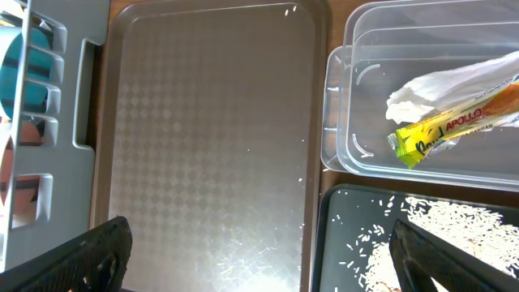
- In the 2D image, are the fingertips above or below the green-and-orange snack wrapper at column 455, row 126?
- In the 2D image, the fingertips are below the green-and-orange snack wrapper at column 455, row 126.
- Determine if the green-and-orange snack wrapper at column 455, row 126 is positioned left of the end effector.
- no
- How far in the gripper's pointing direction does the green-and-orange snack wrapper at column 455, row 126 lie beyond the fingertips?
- About 14.8 centimeters along the axis.
